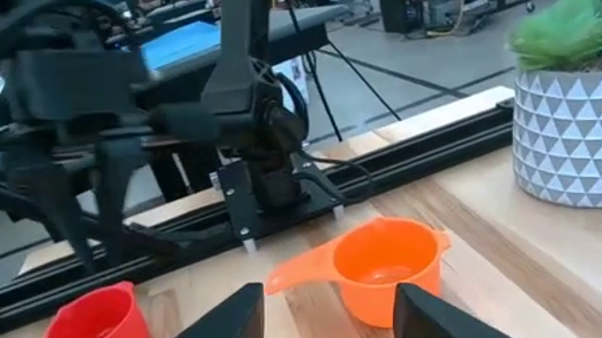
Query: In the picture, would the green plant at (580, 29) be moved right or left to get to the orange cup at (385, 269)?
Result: left
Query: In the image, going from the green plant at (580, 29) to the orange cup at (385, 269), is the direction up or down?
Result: down
